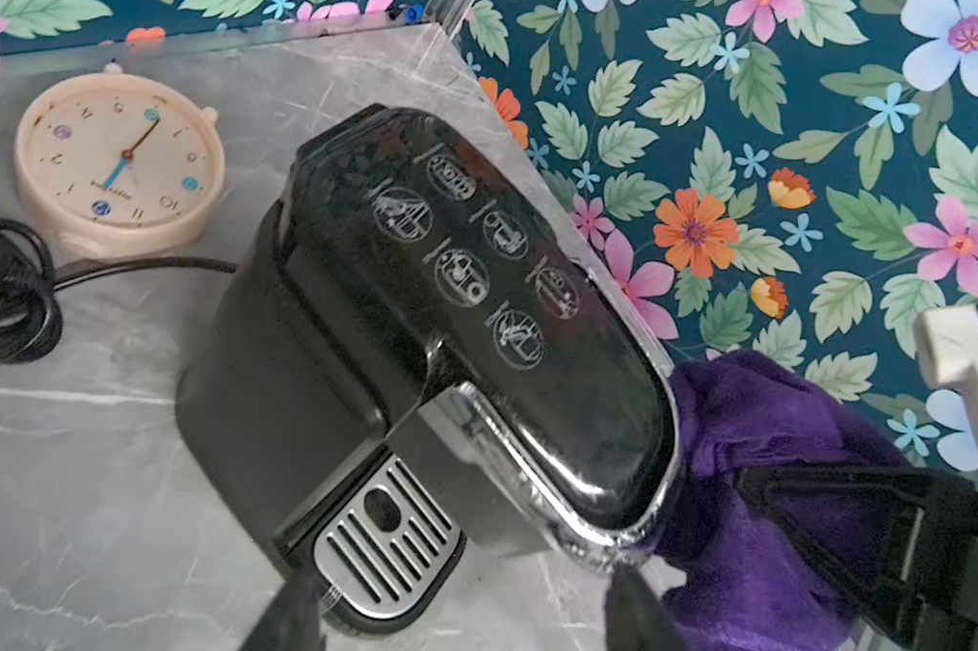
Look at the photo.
> right of the claw: the cream clock at (123, 174)?
nope
> Would a 30 cm advance of the TCP along its approach vector fall short of the glossy button lid at (484, 288)?
nope
> how much further does the gripper need to advance to be level with the cream clock at (123, 174)
approx. 33.9 cm
